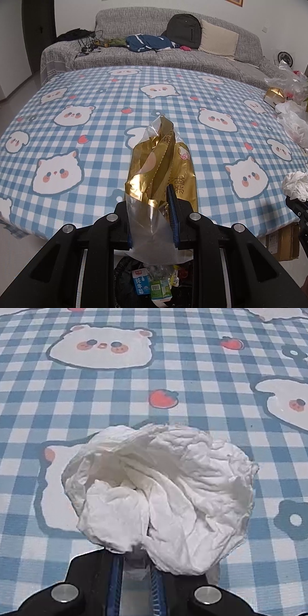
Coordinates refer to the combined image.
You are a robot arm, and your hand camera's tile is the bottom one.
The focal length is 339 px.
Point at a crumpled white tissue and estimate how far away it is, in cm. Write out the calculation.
Pixel: (164, 489)
Edge pixels: (73, 457), (247, 528)
Size in pixels = sqrt((247 - 73)**2 + (528 - 457)**2) = 188 px
Real size ~ 6.0 cm
Depth = focal length * real size / size in pixels = 339 * 6.0 / 188 = 10.8 cm
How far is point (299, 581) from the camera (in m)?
0.169
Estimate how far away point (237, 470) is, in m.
0.101
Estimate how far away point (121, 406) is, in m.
0.262
